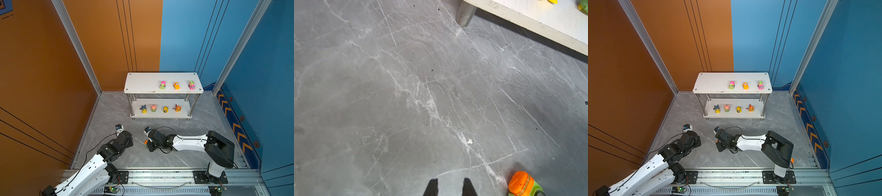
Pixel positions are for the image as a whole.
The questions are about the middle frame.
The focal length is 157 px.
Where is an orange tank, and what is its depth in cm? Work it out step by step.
Pixel: (520, 183)
Opposite edges: (516, 195), (527, 173)
Apparent size = sqrt((527 - 516)^2 + (195 - 173)^2) = 25 px
Real size ≈ 2.9 cm
Depth = focal length * real size / apparent size = 157 * 2.9 / 25 = 18.2 cm
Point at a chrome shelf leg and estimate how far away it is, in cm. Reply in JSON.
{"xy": [466, 15], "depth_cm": 23.2}
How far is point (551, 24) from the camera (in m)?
0.211
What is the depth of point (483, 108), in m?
0.228
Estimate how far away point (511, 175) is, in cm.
21.4
